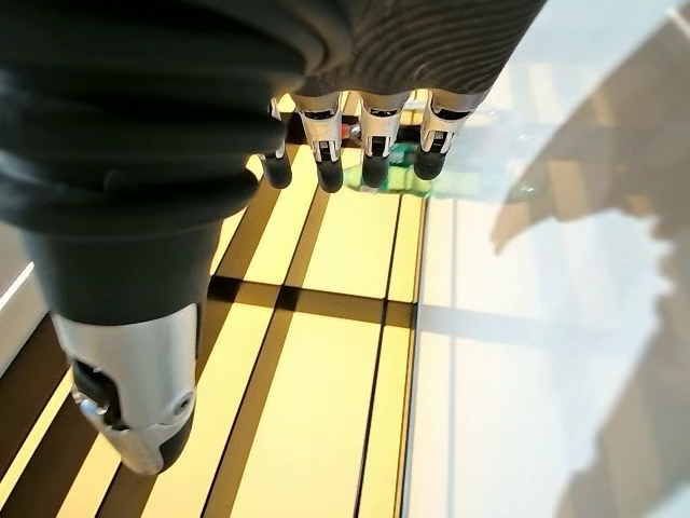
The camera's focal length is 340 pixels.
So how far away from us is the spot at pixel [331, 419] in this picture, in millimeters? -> It's roughly 611 millimeters from the lens.
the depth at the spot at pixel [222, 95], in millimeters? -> I'd estimate 56 millimeters.
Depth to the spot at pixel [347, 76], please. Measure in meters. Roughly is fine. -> I'd estimate 0.09 meters.
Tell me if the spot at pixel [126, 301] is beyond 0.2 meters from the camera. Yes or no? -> no
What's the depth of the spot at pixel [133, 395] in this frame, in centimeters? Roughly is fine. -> 7 centimeters from the camera.
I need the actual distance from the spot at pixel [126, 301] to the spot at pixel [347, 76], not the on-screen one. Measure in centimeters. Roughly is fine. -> I get 8 centimeters.
